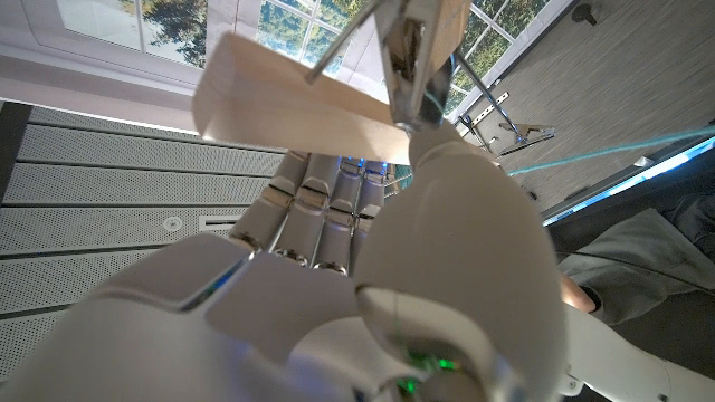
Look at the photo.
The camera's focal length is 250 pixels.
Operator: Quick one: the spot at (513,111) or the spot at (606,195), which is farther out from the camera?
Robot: The spot at (513,111) is further.
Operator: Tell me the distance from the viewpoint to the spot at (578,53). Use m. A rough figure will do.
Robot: 1.5m, roughly.
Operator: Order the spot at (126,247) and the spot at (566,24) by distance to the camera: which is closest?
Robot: Should be the spot at (126,247).
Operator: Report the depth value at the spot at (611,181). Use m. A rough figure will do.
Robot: It's 1.4m away.
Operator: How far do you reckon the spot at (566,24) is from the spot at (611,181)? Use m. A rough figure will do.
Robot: I get 1.0m.
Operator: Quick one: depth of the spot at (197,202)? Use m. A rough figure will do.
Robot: Roughly 1.3m from the viewpoint.
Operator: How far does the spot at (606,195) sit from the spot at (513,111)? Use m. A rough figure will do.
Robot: Around 0.8m, point to point.
